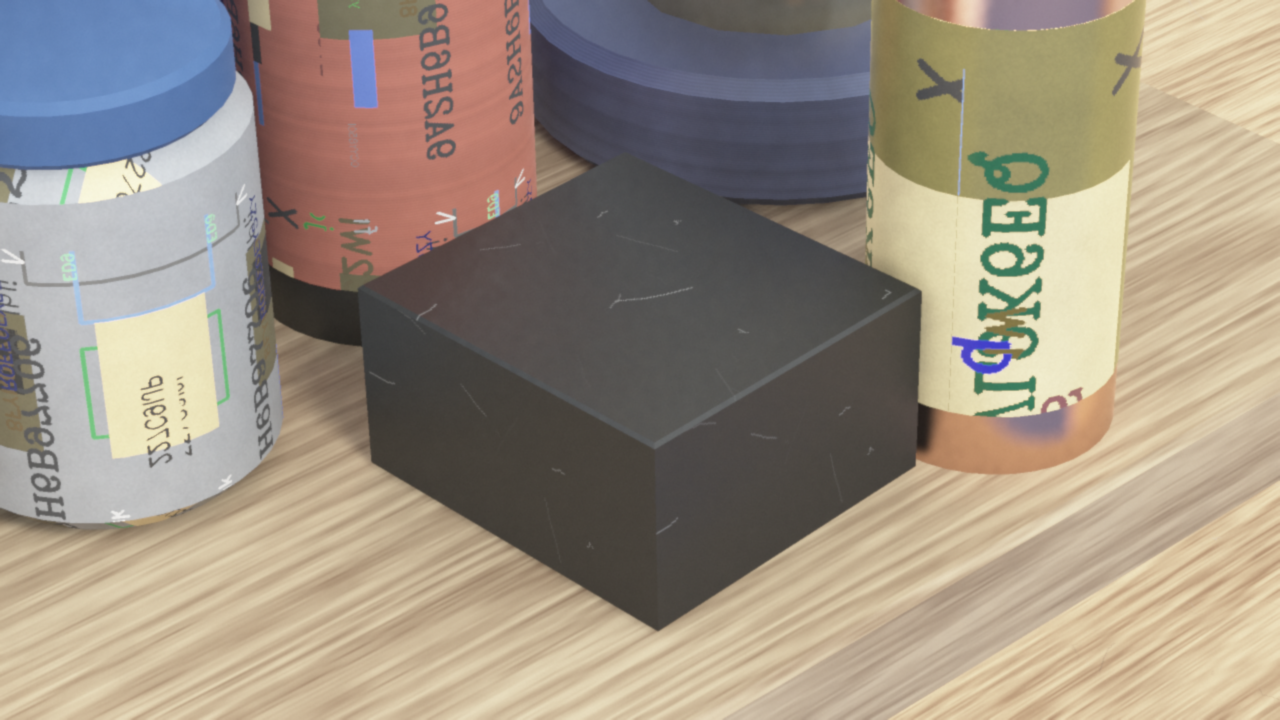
range to the box @ (642, 383): 61.8cm.
farther from lens, the surface at (807, 202) or the surface at (997, 265): The surface at (807, 202).
the surface at (1153, 42) depth estimate: 232.6cm.
the surface at (24, 382) depth (from camera): 63.2cm.
farther object (the surface at (862, 74) | the surface at (154, 81)): The surface at (862, 74).
